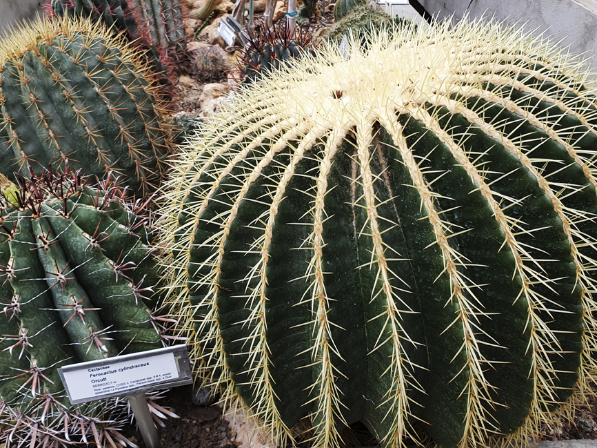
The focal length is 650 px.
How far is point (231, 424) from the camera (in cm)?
80.1
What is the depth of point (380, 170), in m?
0.599
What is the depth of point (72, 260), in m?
0.712
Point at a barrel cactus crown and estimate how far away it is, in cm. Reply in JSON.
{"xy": [414, 242], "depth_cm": 58.1}
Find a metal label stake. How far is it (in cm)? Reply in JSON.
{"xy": [130, 382], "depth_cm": 64.7}
